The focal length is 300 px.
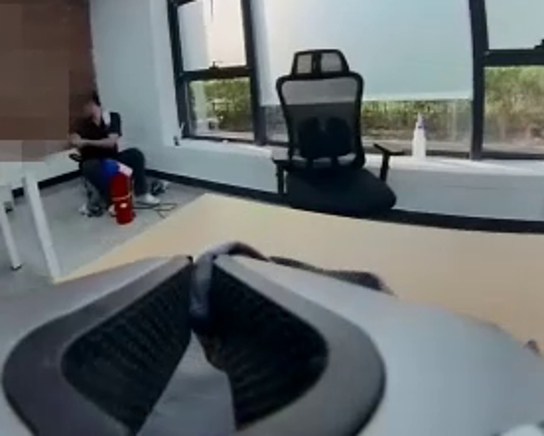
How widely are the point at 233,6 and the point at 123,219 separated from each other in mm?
1978

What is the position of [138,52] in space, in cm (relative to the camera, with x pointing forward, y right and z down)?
(231.3, -125.5, -153.5)

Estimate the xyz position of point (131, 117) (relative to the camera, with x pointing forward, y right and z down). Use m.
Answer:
(2.700, -1.449, -0.982)

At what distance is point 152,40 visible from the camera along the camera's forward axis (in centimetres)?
218.8

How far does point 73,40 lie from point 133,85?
95.4 cm

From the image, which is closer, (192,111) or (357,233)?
(357,233)

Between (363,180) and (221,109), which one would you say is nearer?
(363,180)

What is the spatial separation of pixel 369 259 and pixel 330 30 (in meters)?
1.995

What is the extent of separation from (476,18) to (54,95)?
374.2 cm

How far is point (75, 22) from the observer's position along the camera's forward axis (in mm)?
2261

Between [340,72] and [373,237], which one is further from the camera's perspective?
[340,72]

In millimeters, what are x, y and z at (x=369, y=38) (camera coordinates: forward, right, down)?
(1810, 739, -1184)

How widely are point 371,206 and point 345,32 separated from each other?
4.359ft

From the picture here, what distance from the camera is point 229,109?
2.553 metres

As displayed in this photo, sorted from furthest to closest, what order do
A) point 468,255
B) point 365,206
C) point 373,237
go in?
point 365,206, point 373,237, point 468,255

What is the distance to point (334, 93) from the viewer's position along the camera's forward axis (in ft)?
5.264

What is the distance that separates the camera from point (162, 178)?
284.7cm

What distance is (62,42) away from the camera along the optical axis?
2219 mm

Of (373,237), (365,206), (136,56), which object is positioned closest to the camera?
(373,237)

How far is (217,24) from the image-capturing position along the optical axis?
2.184 metres

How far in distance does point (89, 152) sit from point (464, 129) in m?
2.790

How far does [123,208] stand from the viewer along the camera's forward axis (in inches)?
78.18

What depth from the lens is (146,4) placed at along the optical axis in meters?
2.047
